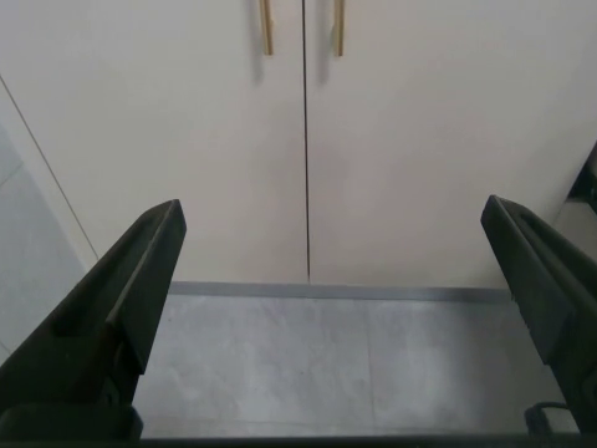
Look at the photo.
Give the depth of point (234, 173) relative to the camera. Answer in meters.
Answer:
Roughly 0.564 m
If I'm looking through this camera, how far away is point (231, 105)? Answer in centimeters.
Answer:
Roughly 49.3 cm
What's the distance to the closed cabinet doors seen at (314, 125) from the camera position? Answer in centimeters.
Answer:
Roughly 50.6 cm
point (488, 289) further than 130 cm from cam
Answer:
No
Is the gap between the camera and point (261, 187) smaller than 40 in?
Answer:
Yes
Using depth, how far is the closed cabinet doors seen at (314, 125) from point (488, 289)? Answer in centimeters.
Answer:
Roughly 50.6 cm
